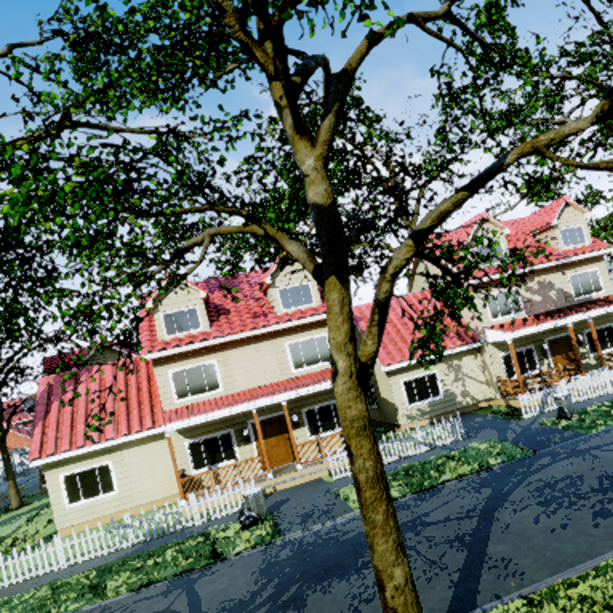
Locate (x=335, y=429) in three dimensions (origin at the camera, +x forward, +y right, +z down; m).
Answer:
(22.43, 1.34, 5.55)

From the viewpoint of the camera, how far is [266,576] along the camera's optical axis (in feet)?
38.9

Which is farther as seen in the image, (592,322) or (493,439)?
(592,322)

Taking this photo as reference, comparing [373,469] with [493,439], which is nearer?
[373,469]

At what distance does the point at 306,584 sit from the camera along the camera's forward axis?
1082 cm

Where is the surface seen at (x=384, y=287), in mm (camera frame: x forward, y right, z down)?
(6256, 984, -212)

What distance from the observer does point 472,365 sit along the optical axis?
25.0m

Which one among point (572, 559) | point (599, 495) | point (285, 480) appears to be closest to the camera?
point (572, 559)

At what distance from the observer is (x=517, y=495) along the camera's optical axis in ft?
41.3

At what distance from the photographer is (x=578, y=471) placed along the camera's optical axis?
13.1 metres

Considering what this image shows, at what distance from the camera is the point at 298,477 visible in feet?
64.1

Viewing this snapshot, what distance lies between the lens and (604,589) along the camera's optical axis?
291 inches

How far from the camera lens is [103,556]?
55.7 feet

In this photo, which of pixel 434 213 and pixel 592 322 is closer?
pixel 434 213

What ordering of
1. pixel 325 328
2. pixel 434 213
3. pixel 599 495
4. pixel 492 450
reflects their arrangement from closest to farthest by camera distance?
1. pixel 434 213
2. pixel 599 495
3. pixel 492 450
4. pixel 325 328

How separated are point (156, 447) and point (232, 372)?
177 inches

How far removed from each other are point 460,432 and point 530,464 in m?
5.08

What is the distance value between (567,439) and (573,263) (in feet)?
41.6

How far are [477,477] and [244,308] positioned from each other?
1265 centimetres

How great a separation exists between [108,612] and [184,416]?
315 inches

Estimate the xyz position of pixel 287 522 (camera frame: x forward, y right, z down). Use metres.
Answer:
(15.42, -0.54, 6.65)

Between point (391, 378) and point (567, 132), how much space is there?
19270 millimetres

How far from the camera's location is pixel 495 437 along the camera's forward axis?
18698 mm
